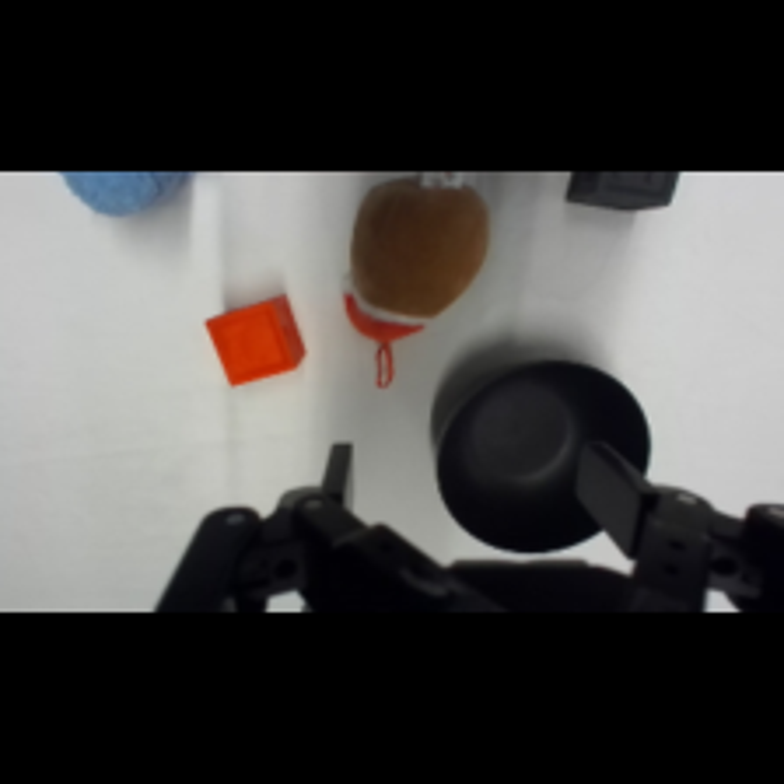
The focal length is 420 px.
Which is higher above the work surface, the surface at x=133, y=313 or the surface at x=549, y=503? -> the surface at x=549, y=503
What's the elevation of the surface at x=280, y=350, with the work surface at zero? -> 0.049 metres
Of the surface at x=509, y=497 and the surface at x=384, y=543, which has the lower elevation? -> the surface at x=509, y=497
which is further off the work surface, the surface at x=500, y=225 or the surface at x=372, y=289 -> the surface at x=372, y=289
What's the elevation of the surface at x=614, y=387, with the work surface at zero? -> 0.062 metres
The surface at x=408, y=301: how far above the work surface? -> 0.069 metres
